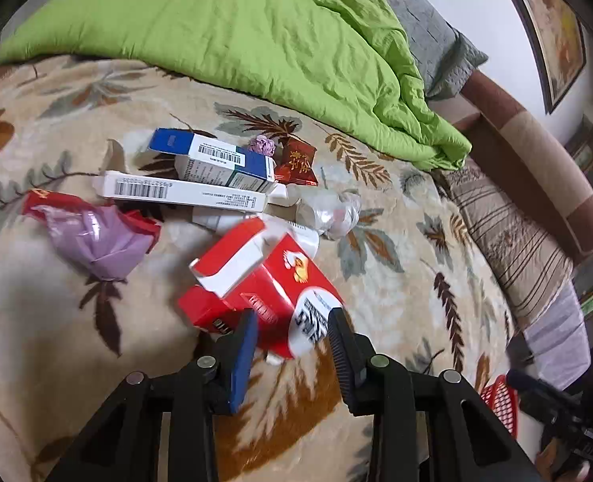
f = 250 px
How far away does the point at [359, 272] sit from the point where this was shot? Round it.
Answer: It's 9 in away.
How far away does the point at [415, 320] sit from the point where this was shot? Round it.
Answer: It's 9 in away.
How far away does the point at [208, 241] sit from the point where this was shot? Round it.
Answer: It's 7 in away.
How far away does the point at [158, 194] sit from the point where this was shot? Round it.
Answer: It's 5 in away.
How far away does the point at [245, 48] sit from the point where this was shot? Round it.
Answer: It's 13 in away.
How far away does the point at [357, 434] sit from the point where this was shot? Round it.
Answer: It's 5 in away.
